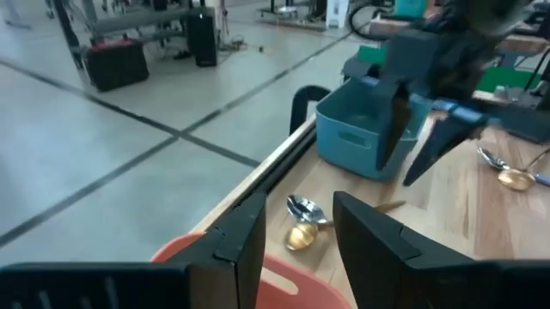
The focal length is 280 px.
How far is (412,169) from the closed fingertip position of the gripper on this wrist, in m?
0.20

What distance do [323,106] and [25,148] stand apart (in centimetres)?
237.4

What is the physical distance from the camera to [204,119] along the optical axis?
2.35 metres

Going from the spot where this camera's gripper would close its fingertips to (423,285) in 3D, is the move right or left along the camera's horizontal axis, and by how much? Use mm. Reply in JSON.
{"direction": "right", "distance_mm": 18}

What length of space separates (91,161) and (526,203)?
2153 millimetres

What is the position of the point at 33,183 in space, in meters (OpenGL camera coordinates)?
(-1.460, -0.159, -1.654)

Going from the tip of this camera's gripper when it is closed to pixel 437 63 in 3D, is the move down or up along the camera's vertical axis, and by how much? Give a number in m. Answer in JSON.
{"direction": "up", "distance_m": 0.085}

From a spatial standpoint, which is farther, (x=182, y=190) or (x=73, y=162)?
(x=73, y=162)

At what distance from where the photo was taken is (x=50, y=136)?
2.07 metres

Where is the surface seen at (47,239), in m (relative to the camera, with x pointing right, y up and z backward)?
(-1.115, -0.401, -1.340)

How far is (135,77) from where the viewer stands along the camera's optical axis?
286.2cm

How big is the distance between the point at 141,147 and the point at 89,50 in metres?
1.24

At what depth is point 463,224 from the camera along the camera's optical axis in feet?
1.10

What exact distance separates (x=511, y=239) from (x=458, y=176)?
11.4cm

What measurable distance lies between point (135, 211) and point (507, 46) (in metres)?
2.00

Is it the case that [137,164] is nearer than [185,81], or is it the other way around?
[137,164]

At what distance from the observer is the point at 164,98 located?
8.645ft

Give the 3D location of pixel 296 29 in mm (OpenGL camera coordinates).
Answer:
(352, 2239, -4874)

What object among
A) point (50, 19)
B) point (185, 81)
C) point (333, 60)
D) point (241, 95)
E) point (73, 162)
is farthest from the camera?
point (50, 19)

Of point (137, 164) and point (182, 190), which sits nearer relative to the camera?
point (182, 190)

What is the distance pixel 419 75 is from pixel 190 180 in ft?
5.50

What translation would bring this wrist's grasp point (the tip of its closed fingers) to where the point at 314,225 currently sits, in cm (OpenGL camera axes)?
(3.4, -6.0, -21.2)

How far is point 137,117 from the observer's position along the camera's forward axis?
2.35 m

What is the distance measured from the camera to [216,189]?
5.528 ft

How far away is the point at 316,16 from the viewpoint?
5.14 meters

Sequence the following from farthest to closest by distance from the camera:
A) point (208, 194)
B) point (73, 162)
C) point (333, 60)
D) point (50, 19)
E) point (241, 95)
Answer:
point (50, 19), point (333, 60), point (241, 95), point (73, 162), point (208, 194)

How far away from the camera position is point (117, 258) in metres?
1.27
